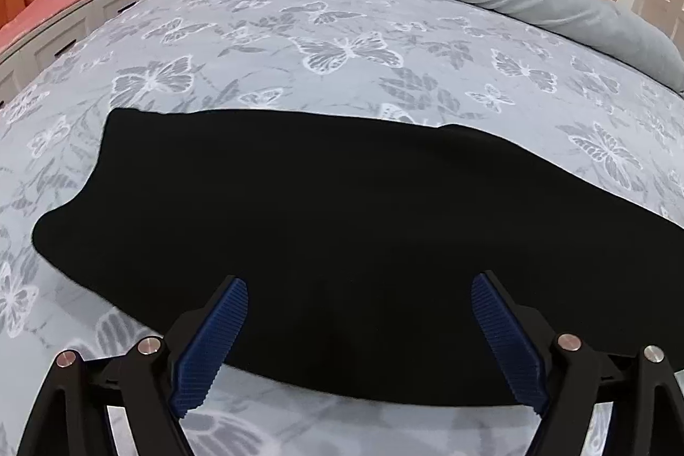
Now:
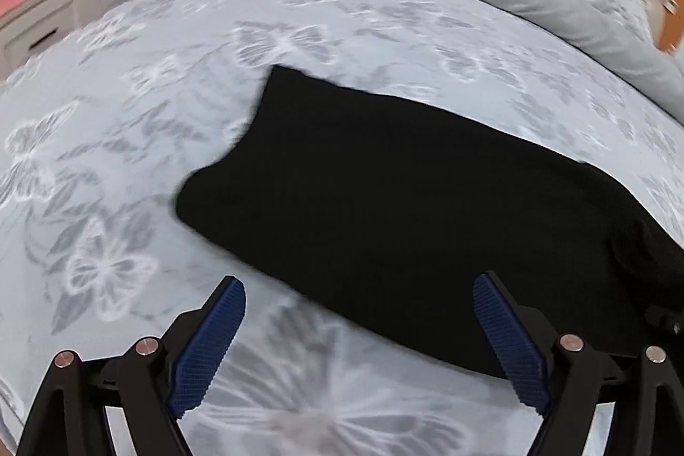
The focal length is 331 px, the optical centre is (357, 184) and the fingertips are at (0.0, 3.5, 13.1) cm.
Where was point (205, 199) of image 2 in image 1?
[58, 237]
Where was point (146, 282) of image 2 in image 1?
[32, 305]
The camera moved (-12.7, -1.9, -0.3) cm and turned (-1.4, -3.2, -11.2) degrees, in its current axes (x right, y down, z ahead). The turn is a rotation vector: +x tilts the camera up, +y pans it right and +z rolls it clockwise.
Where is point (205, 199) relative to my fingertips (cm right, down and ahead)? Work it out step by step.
Same point in image 1: (58, 237)
Lens distortion: too large to triangulate
Estimated depth ≈ 19.9 cm
Right of the camera ≈ -9.9 cm
Down from the camera ≈ 1.0 cm
From the fingertips = (right, down, depth) - fingertips = (-9.9, 1.0, 19.9) - (0.0, 3.5, 13.1) = (-9.9, -2.5, 6.8) cm
Between the fingers? no
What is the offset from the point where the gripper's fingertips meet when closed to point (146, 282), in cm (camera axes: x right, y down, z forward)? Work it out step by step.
Same point in image 1: (32, 305)
Lens distortion: too large to triangulate
Estimated depth ≈ 16.4 cm
Right of the camera ≈ -12.7 cm
Down from the camera ≈ 5.9 cm
From the fingertips = (right, down, depth) - fingertips = (-12.7, 5.9, 16.4) - (0.0, 3.5, 13.1) = (-12.7, 2.4, 3.3) cm
Between the fingers? no
